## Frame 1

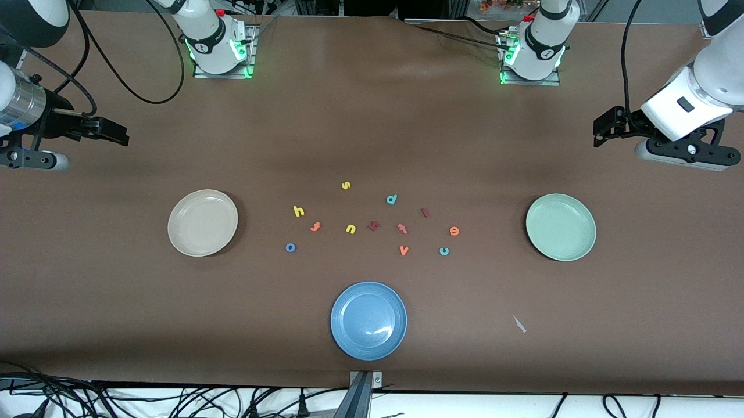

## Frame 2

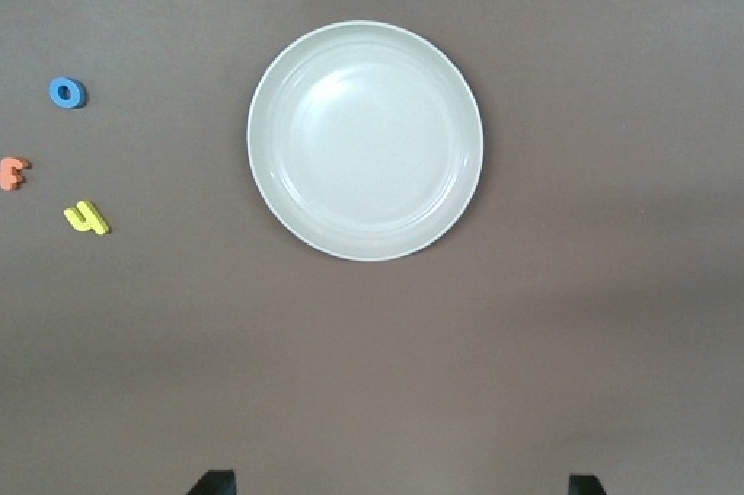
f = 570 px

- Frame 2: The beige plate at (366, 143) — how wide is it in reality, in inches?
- 7.9 inches
